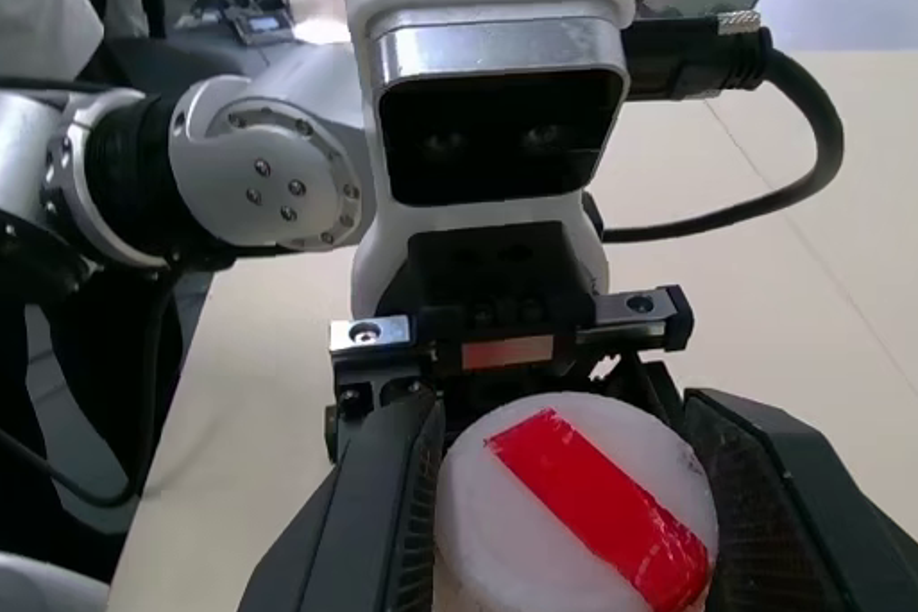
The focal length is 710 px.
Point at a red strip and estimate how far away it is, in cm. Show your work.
Location: (595, 498)
Edge pixels: (525, 422), (695, 599)
Size in pixels = √((695 − 525)² + (599 − 422)²) = 245 px
Physical size ≈ 3.1 cm
Distance from the camera = focal length × physical size / size in pixels = 710 × 3.1 / 245 = 9.0 cm
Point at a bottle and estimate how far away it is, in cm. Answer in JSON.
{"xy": [578, 535], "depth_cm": 8.6}
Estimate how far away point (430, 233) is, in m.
0.147
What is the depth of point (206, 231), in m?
0.252
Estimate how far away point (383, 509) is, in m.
0.070
